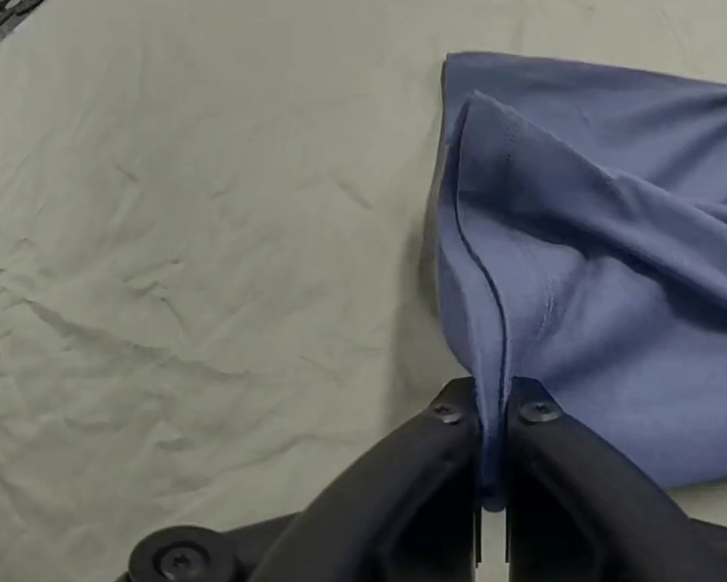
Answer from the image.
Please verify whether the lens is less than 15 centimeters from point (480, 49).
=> Nope.
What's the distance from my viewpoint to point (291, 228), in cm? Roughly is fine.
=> Approx. 25 centimeters.
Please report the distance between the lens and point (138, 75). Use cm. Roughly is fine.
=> Approx. 36 centimeters.
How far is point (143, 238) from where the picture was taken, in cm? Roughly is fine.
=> Approx. 26 centimeters.
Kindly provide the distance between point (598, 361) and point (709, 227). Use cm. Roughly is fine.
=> Approx. 7 centimeters.
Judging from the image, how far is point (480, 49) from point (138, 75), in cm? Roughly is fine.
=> Approx. 32 centimeters.
